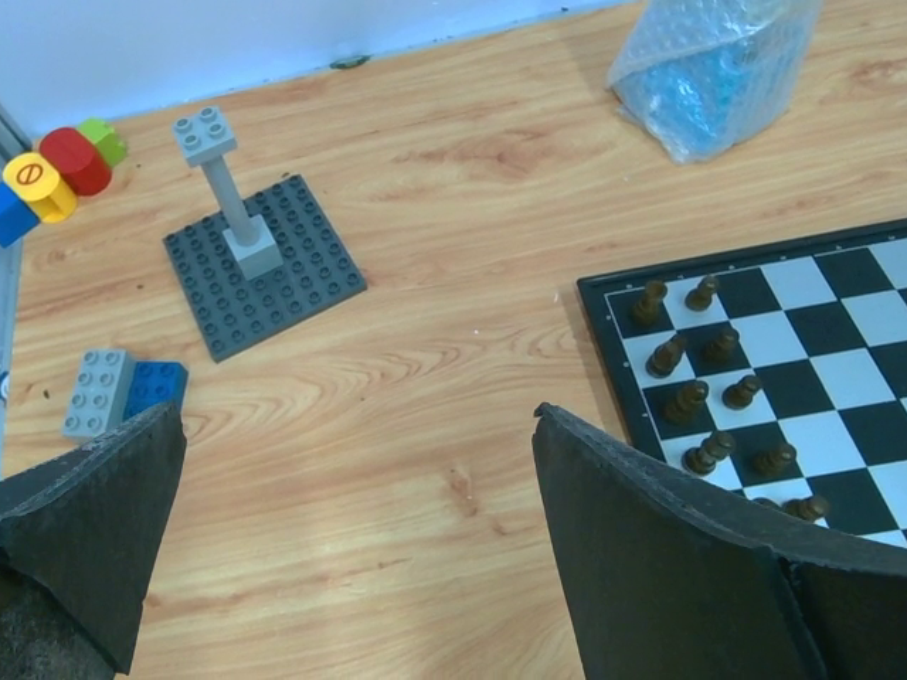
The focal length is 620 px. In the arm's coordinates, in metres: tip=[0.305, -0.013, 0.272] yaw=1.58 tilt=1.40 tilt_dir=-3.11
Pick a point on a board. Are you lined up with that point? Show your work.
Board: at (835, 301)
Where the gripper would land, going straight down: (425, 579)
Gap right in the image ≈ 0.278 m
Gap up in the image ≈ 0.162 m
Image right, in the arm's axes = (cos(yaw), sin(yaw)) = (cos(1.58), sin(1.58)) = (-0.009, 1.000)
Image up, in the arm's axes = (-sin(yaw), cos(yaw)) = (-1.000, -0.009)
Move = gap right * image right + gap up * image up = 0.278 * (-0.009, 1.000) + 0.162 * (-1.000, -0.009) = (-0.165, 0.277) m
Target = tip + move = (0.305, -0.013) + (-0.165, 0.277) = (0.140, 0.264) m
Length of the move = sqrt((-0.165)^2 + 0.277^2) = 0.322 m
Lined up (within 0.02 m)? 0.322 >= 0.02, so no
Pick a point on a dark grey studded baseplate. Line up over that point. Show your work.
Dark grey studded baseplate: at (245, 310)
Where the gripper would land, going straight down: (425, 579)
Gap right in the image ≈ -0.126 m
Gap up in the image ≈ 0.192 m
Image right, in the arm's axes = (cos(yaw), sin(yaw)) = (cos(1.58), sin(1.58)) = (-0.009, 1.000)
Image up, in the arm's axes = (-sin(yaw), cos(yaw)) = (-1.000, -0.009)
Move = gap right * image right + gap up * image up = -0.126 * (-0.009, 1.000) + 0.192 * (-1.000, -0.009) = (-0.191, -0.128) m
Target = tip + move = (0.305, -0.013) + (-0.191, -0.128) = (0.114, -0.141) m
Length of the move = sqrt((-0.191)^2 + (-0.128)^2) = 0.230 m
Already lined up (within 0.02 m)? 0.230 >= 0.02, so no
